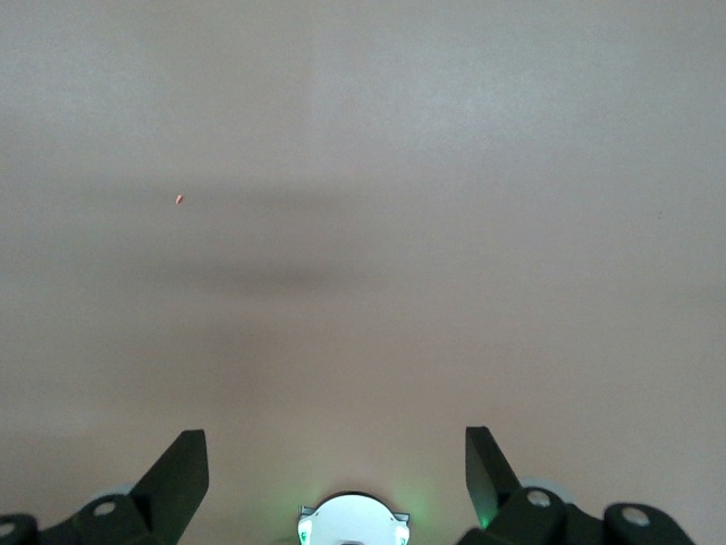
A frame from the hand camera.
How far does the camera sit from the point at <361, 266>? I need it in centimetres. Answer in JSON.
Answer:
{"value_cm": 61.8}
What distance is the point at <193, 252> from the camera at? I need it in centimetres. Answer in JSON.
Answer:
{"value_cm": 62.0}
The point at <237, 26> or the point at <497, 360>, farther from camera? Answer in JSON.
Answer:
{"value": "point at <497, 360>"}
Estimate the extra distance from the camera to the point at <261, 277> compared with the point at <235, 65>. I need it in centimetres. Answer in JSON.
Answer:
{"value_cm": 8.3}
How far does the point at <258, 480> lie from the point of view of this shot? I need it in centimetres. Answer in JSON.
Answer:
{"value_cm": 73.6}
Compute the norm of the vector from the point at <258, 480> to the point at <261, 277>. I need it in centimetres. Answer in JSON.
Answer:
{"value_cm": 36.2}
